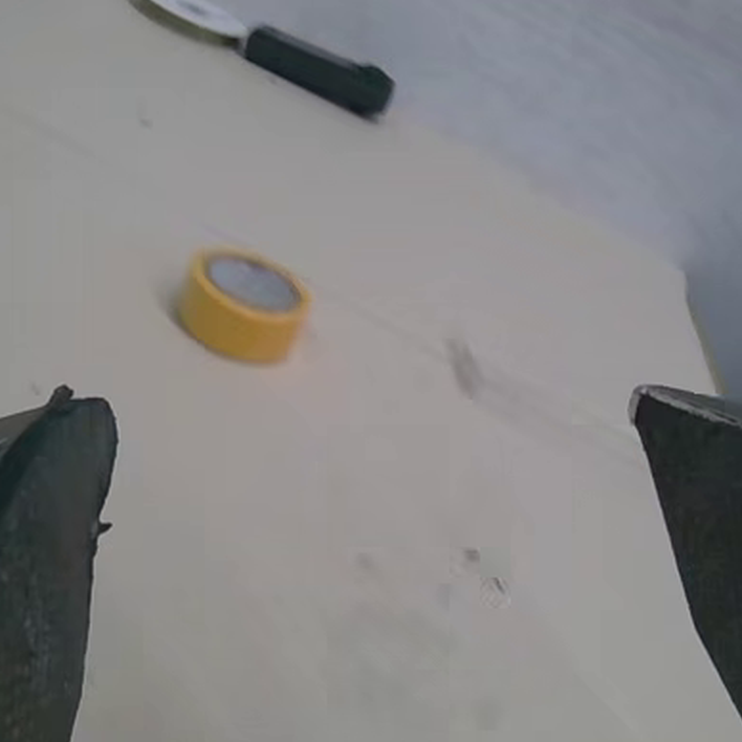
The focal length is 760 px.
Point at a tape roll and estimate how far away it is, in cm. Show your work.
Position in the image: (243, 306)
Edges: (184, 287), (300, 325)
Size in the image = sqrt((300 - 184)**2 + (325 - 287)**2) = 122 px
Actual size ~ 4.3 cm
Depth = focal length * actual size / size in the image = 760 * 4.3 / 122 = 26.8 cm
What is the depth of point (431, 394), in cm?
29.9
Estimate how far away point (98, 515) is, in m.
0.09
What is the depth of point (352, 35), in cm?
67.9
